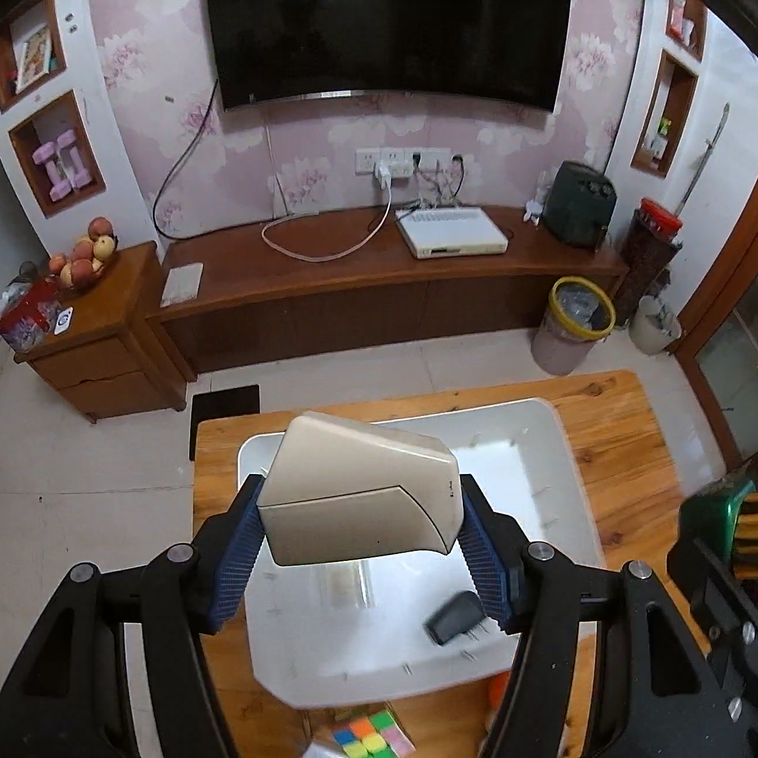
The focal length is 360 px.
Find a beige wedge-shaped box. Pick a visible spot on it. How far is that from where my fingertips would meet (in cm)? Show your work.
Where the fingertips would meet: pixel (356, 483), depth ≈ 13.1 cm
Beige wedge-shaped box: pixel (356, 490), depth ≈ 9.2 cm
Ahead = object depth − fingertip depth = 9.2 − 13.1 = -3.9 cm
Right of the fingertips ≈ 0.0 cm
Down from the fingertips ≈ -0.8 cm
Distance = √(ahead² + right² + down²) = √((-3.9)² + 0.0² + (-0.8)²) = 4.0 cm
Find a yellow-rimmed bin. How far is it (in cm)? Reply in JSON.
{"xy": [578, 326], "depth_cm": 97.3}
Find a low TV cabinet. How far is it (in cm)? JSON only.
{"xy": [386, 273], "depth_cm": 97.8}
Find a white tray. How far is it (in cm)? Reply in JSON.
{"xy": [560, 466], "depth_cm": 31.4}
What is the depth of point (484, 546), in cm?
7.8
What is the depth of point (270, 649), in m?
0.24
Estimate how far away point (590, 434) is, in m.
0.40
